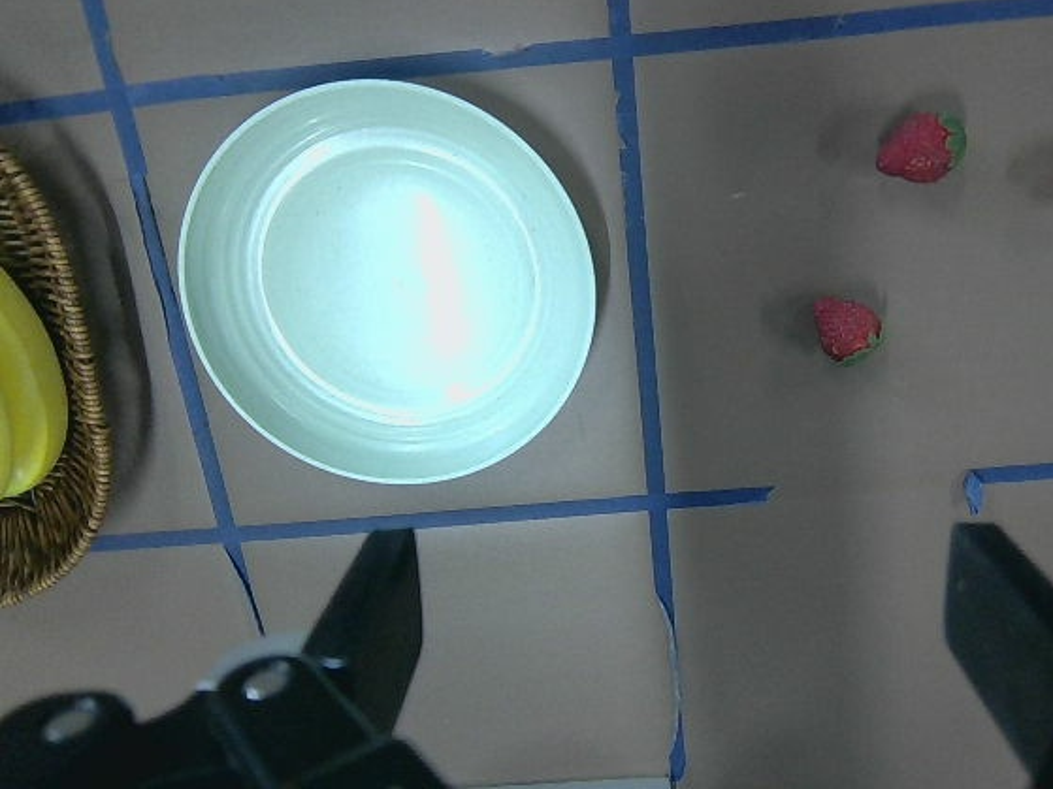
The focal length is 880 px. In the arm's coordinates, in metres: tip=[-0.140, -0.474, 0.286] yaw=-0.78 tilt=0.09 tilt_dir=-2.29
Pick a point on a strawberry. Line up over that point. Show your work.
Strawberry: pixel (923, 149)
Spot straight below the gripper: (650, 241)
Gap right in the image: about 0.120 m
Gap up in the image: about 0.045 m
Image right, in the arm's axes = (cos(yaw), sin(yaw)) = (cos(-0.78), sin(-0.78)) = (0.711, -0.703)
Image up, in the arm's axes = (-sin(yaw), cos(yaw)) = (0.703, 0.711)
Move = gap right * image right + gap up * image up = 0.120 * (0.711, -0.703) + 0.045 * (0.703, 0.711) = (0.117, -0.052) m
New position = tip + move = (-0.140, -0.474) + (0.117, -0.052) = (-0.023, -0.526) m
Length of the move = sqrt(0.117^2 + (-0.052)^2) = 0.128 m
Lined up before moving (within 0.02 m)? 0.128 >= 0.02, so no
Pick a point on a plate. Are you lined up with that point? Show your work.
Plate: pixel (387, 272)
Spot straight below the gripper: (650, 241)
Gap right in the image: about -0.129 m
Gap up in the image: about -0.011 m
Image right, in the arm's axes = (cos(yaw), sin(yaw)) = (cos(-0.78), sin(-0.78)) = (0.711, -0.703)
Image up, in the arm's axes = (-sin(yaw), cos(yaw)) = (0.703, 0.711)
Move = gap right * image right + gap up * image up = -0.129 * (0.711, -0.703) + (-0.011) * (0.703, 0.711) = (-0.099, 0.083) m
New position = tip + move = (-0.140, -0.474) + (-0.099, 0.083) = (-0.239, -0.391) m
Length of the move = sqrt((-0.099)^2 + 0.083^2) = 0.129 m
Lined up (within 0.02 m)? 0.129 >= 0.02, so no
